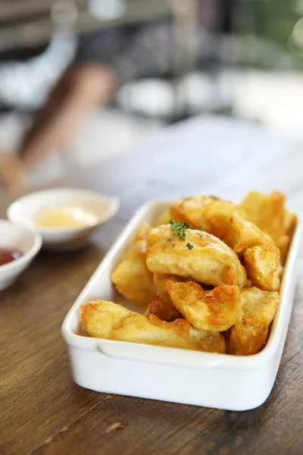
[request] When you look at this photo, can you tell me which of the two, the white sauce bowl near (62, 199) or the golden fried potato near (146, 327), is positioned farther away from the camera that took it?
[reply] The white sauce bowl.
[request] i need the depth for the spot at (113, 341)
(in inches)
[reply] 17.9 in.
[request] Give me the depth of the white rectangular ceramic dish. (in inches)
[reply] 17.6 in.
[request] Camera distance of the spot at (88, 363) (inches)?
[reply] 18.3 in.
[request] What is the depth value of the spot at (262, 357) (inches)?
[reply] 17.5 in.
